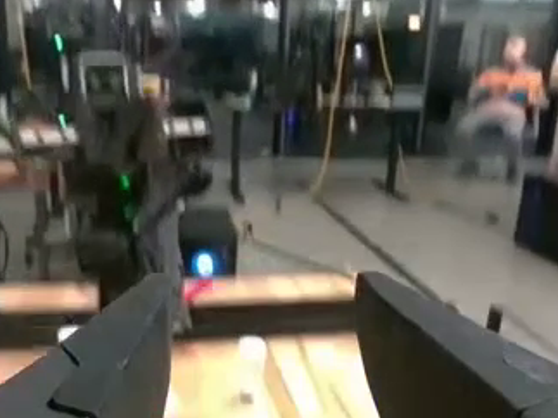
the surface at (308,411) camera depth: 22.2 in.
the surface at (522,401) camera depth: 2.5 in.
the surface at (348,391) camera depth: 23.7 in.
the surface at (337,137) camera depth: 175.1 in.
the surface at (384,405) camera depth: 3.7 in.
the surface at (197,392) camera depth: 22.9 in.
